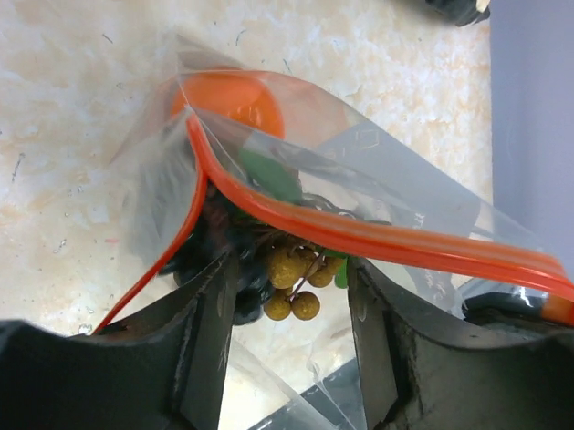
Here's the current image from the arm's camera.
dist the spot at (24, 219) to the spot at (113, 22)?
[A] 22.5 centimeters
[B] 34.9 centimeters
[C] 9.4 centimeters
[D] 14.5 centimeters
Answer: [D]
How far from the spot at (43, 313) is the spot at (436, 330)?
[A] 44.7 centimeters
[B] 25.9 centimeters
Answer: [B]
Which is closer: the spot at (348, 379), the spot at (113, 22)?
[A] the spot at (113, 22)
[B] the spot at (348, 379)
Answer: [A]
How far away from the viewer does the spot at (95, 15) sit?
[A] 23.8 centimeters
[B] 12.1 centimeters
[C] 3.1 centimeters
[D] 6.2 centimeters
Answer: [A]
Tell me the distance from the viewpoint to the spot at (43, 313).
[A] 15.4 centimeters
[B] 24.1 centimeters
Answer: [B]
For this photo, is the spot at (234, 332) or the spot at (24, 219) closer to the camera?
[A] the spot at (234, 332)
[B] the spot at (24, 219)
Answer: [B]
